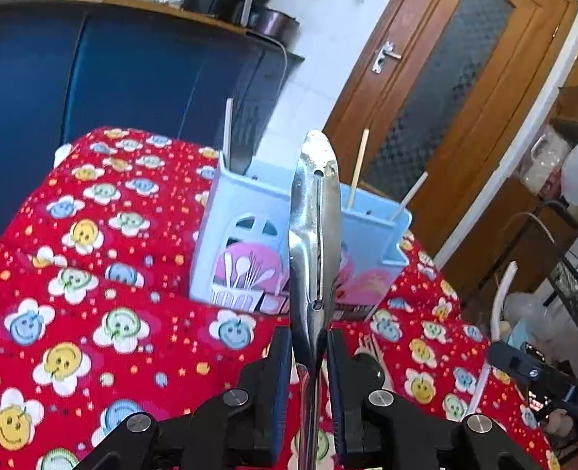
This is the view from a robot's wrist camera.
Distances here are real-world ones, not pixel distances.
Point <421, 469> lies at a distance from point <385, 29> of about 1.67 metres.
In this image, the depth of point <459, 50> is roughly 1.19 metres.
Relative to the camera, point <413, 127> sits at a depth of 1.43 metres.
